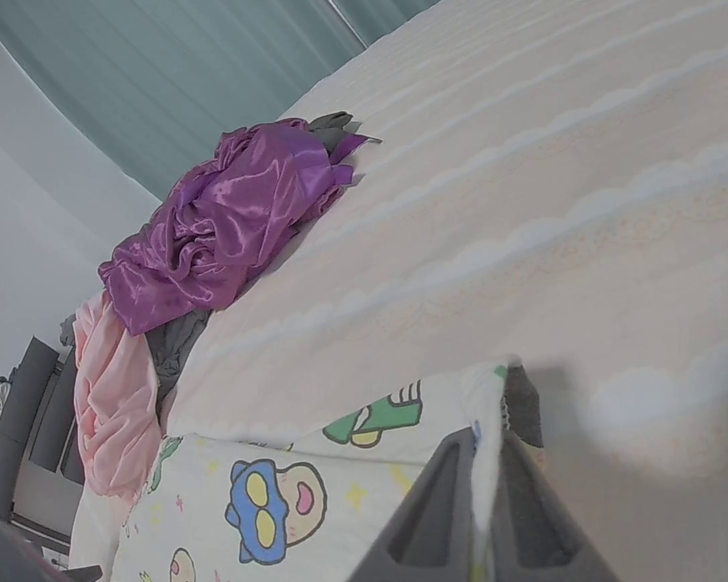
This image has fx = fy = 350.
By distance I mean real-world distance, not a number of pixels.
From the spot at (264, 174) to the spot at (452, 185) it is 19.4 centimetres.
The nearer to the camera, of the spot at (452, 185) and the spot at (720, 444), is the spot at (720, 444).
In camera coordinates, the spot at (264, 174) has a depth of 31.9 centimetres.
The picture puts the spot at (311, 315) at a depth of 23.5 centimetres.
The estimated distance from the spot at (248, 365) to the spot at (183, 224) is 16.3 centimetres.
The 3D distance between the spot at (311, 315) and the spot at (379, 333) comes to 7.3 centimetres.
